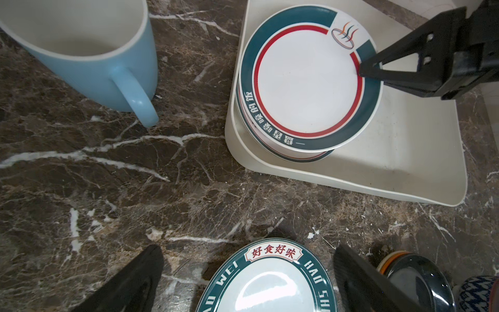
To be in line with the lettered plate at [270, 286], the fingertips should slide 3.1 cm right.
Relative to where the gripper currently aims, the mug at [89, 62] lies 9.7 cm left and 8.8 cm up.
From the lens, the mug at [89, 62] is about 10.9 cm away.
